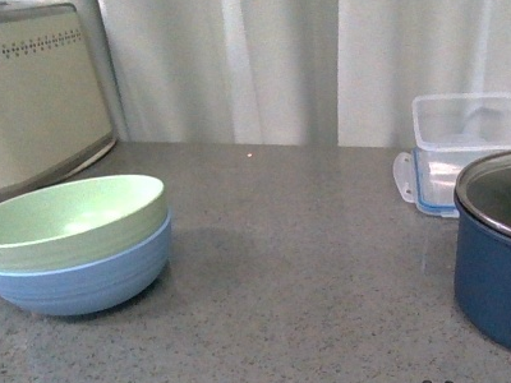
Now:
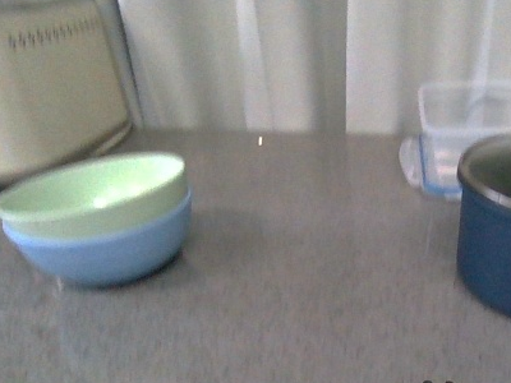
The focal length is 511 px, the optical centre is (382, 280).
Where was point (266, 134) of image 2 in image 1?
[255, 147]
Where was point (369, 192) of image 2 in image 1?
[362, 209]
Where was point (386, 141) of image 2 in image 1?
[380, 154]
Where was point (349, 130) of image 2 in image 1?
[341, 143]
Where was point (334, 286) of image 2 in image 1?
[323, 315]
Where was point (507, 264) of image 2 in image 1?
[509, 295]
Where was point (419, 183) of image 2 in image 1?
[414, 200]
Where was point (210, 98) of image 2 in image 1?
[197, 110]
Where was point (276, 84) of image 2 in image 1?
[266, 96]
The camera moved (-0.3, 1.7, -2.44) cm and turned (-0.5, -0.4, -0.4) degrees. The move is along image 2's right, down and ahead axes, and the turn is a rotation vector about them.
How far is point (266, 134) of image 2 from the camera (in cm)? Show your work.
In image 1: (255, 147)
Lens distortion: small
With the camera's turn undone = (255, 147) rotated by (0.5, 0.4, 0.4) degrees = (259, 142)
Disparity in y = 142 - 134 = 8 px, too small to triangulate
Depth ≈ 74.8 cm
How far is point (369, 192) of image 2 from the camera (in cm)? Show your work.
In image 1: (362, 209)
Lens distortion: small
With the camera's turn undone = (362, 209) rotated by (0.5, 0.4, 0.4) degrees = (366, 204)
Disparity in y = 204 - 192 = 12 px
Pixels from centre = 204 - 280 = -76 px
Depth = (focal length · move down - pixels from centre · move ahead) / disparity = (511 · 1.7 - (-76) · (-2.44)) / 12 = (868.7 - 185.44) / 12 = 683.26 / 12 = 56.9 cm
